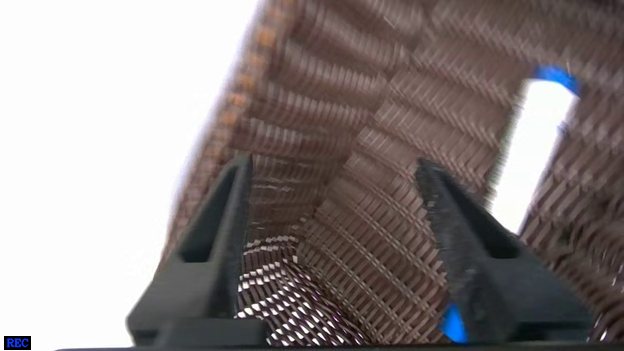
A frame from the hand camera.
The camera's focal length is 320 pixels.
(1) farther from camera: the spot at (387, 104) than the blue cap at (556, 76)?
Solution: Yes.
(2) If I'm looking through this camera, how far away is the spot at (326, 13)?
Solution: Around 148 mm.
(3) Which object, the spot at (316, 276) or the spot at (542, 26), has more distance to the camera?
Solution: The spot at (316, 276).
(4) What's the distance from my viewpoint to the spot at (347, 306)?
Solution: Around 237 mm.
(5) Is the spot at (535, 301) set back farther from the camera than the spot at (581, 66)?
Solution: No.
